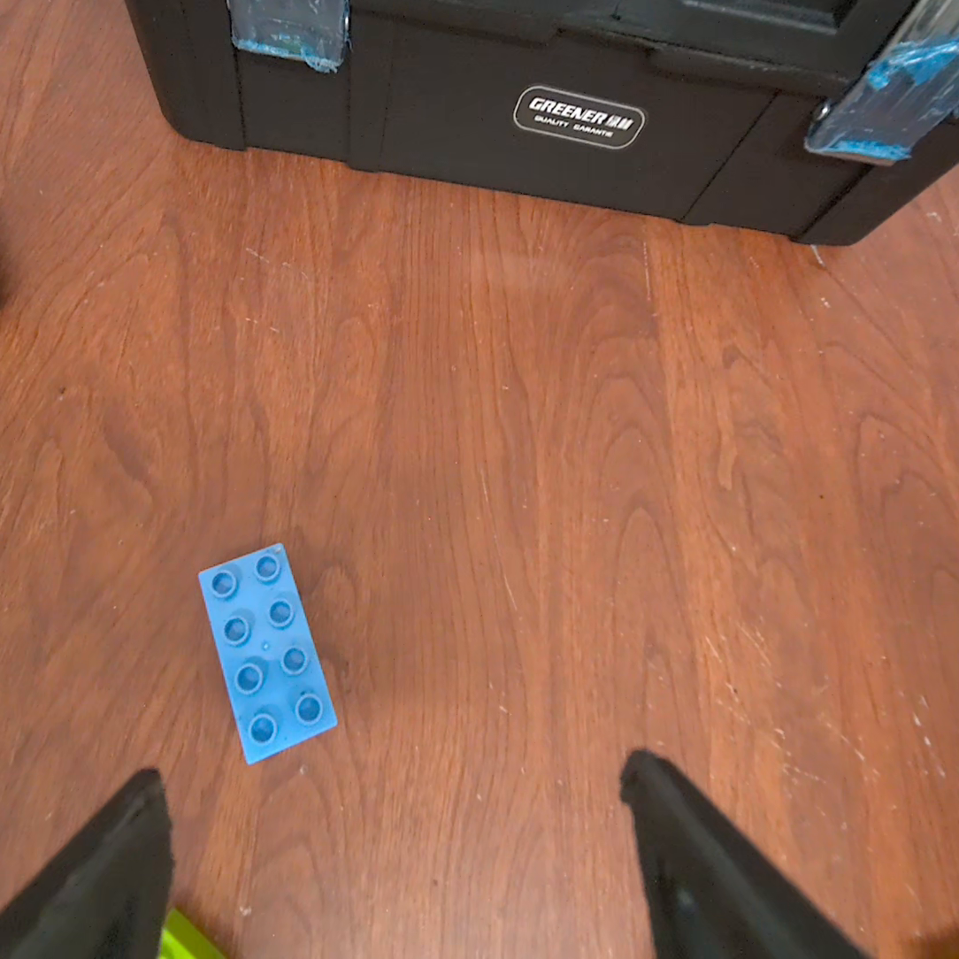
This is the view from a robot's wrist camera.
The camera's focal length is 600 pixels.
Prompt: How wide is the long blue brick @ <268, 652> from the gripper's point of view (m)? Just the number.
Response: 0.031

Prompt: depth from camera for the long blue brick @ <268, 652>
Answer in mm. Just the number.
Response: 205

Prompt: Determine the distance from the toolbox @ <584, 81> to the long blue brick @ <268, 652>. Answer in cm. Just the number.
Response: 24.4

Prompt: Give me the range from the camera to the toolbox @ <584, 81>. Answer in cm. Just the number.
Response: 24.8

